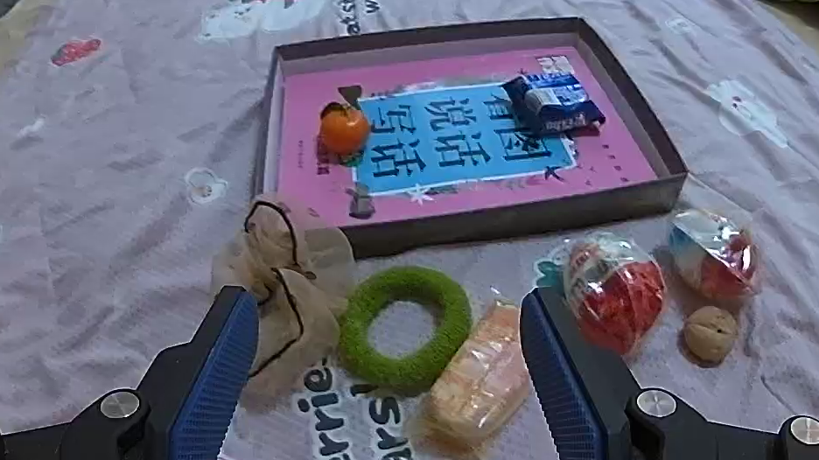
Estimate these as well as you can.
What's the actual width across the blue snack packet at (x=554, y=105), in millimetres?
60 millimetres.

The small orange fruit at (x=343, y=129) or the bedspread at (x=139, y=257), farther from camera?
The small orange fruit.

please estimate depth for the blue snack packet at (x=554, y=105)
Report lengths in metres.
0.407 metres.

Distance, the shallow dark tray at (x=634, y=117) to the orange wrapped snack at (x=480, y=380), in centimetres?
26.9 centimetres.

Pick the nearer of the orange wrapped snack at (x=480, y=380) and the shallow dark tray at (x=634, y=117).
The orange wrapped snack.

